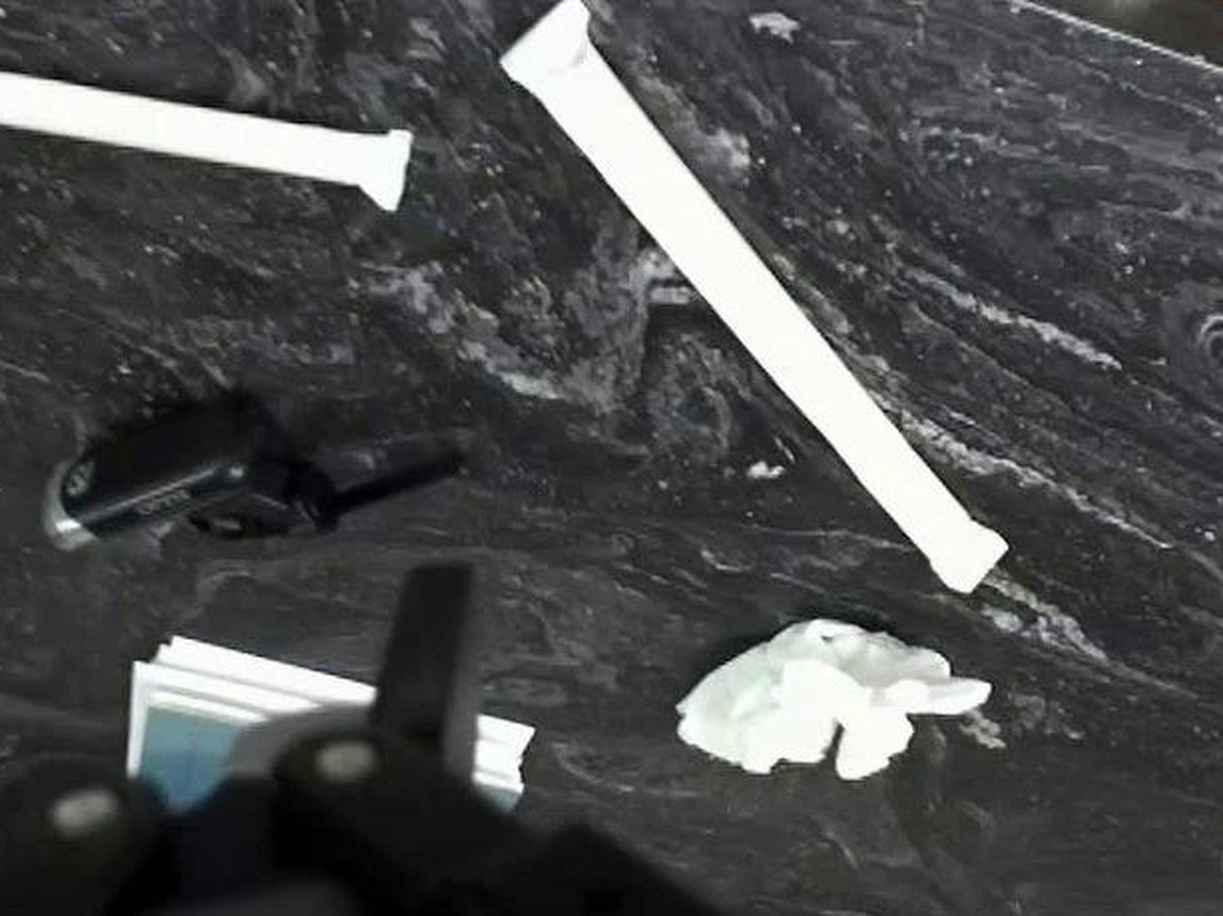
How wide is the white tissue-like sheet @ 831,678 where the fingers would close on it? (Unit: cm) 4.5
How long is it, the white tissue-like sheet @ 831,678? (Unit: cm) 10.3
